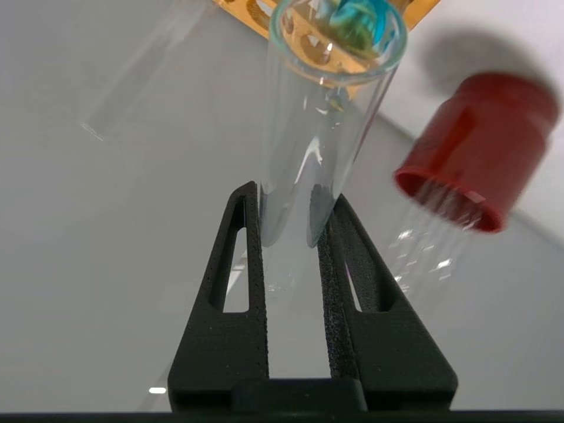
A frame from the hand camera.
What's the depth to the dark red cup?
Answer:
241mm
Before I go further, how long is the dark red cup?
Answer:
112mm
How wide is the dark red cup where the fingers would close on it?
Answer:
74mm
